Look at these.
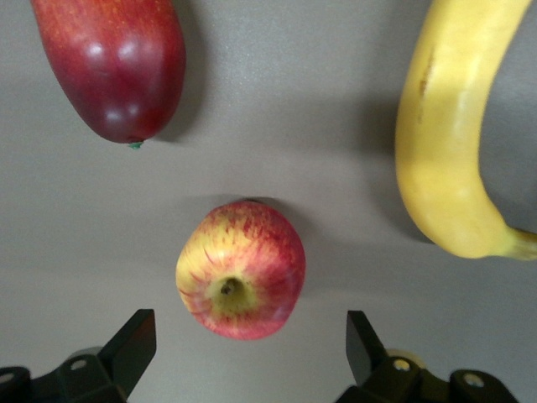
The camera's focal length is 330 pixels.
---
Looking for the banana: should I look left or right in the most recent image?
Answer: right
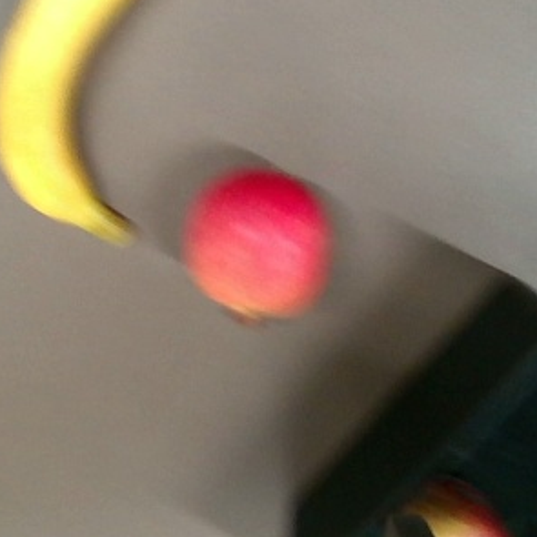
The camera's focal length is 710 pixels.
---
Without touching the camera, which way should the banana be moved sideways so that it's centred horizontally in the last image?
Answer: right
